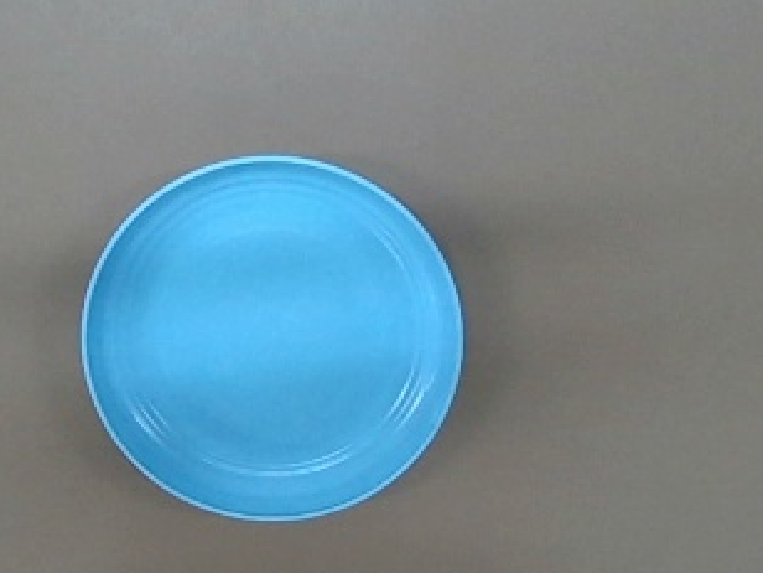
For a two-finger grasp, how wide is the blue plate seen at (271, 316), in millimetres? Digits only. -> 196
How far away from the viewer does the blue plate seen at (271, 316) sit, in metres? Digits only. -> 0.514
